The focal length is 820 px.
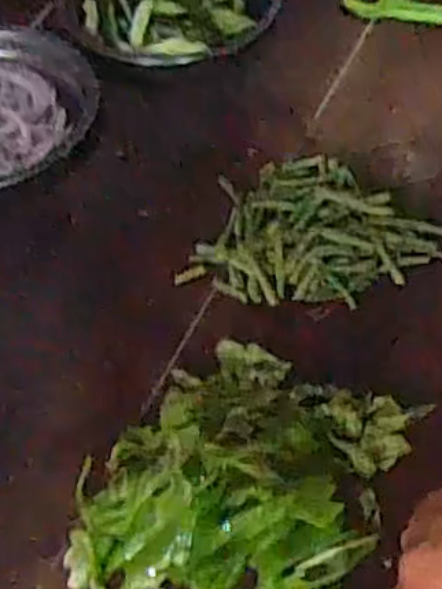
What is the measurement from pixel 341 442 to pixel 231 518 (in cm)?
9.2

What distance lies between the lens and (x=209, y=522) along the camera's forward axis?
1.527 ft

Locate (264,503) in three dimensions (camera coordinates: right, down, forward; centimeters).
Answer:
(2.5, 12.3, 47.0)

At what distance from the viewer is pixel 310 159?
682 mm

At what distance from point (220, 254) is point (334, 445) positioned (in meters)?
0.173

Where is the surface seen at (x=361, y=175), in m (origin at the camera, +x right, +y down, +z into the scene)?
(0.115, -0.095, 0.674)

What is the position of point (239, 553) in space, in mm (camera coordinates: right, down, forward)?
(10, 151, 462)

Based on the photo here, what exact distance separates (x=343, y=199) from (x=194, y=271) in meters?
0.132

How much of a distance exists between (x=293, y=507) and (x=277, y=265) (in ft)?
0.650

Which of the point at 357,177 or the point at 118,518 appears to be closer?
the point at 118,518

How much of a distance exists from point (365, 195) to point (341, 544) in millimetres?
292

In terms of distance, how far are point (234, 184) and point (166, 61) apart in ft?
0.389

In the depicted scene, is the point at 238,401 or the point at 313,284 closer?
the point at 238,401

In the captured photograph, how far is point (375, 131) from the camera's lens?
737 mm

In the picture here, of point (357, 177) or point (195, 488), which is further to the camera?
point (357, 177)

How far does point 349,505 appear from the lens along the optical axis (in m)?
0.485

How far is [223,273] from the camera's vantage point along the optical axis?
606mm

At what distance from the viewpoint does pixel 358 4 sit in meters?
0.800

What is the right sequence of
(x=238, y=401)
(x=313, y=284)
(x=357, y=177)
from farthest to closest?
1. (x=357, y=177)
2. (x=313, y=284)
3. (x=238, y=401)

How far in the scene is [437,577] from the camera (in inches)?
12.24

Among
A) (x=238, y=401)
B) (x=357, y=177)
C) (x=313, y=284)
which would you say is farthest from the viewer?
(x=357, y=177)

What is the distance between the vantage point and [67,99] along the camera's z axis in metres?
0.700

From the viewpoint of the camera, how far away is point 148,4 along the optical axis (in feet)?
2.366
